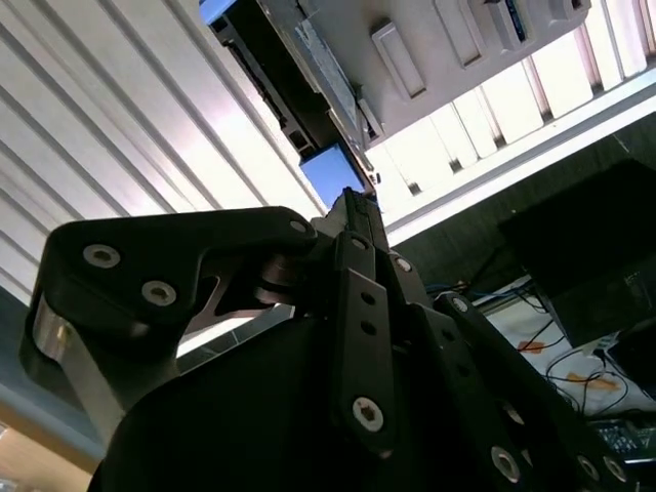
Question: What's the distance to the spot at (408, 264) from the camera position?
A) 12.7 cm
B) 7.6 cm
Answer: A

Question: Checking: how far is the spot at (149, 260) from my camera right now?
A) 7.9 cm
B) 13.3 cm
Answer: A

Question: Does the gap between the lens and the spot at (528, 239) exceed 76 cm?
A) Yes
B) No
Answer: A

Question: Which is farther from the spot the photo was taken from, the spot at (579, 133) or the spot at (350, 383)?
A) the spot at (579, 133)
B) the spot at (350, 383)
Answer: A

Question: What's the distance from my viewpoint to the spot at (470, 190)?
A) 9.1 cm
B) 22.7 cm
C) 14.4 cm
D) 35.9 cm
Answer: D

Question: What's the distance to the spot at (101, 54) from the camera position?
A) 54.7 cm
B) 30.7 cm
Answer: B

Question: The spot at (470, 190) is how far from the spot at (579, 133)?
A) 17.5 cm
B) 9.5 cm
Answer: B

